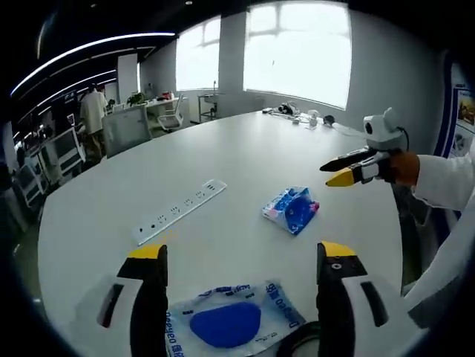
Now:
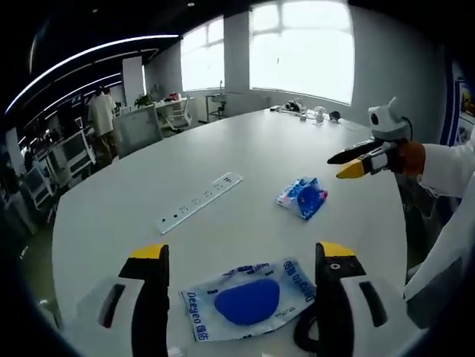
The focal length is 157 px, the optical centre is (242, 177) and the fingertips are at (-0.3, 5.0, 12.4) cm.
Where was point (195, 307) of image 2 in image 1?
[170, 327]
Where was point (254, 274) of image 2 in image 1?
[233, 296]
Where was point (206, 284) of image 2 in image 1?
[181, 304]
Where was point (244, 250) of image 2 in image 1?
[224, 268]
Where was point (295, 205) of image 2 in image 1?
[282, 219]
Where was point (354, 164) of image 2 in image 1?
[344, 173]
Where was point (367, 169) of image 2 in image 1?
[357, 179]
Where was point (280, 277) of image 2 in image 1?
[261, 300]
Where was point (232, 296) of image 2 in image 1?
[209, 318]
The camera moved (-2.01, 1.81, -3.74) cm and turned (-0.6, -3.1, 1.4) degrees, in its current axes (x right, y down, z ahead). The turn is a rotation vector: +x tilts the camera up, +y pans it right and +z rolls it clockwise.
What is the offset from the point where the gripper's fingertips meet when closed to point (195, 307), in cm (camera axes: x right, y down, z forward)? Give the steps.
Same point in image 1: (170, 327)
Lens distortion: too large to triangulate
Estimated depth ~ 17.4 cm
Right of the camera ~ -7.4 cm
Down from the camera ~ 20.5 cm
From the fingertips = (right, down, depth) - fingertips = (-7.4, 20.5, 17.4) - (-0.3, 5.0, 12.4) = (-7.1, 15.5, 5.0) cm
Is that point where the fingertips would close? no
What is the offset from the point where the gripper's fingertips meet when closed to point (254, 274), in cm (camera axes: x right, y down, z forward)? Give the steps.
Same point in image 1: (233, 296)
Lens distortion: too large to triangulate
Estimated depth ~ 24.1 cm
Right of the camera ~ 2.3 cm
Down from the camera ~ 17.2 cm
From the fingertips = (right, down, depth) - fingertips = (2.3, 17.2, 24.1) - (-0.3, 5.0, 12.4) = (2.6, 12.2, 11.7) cm
Is that point where the fingertips would close? no
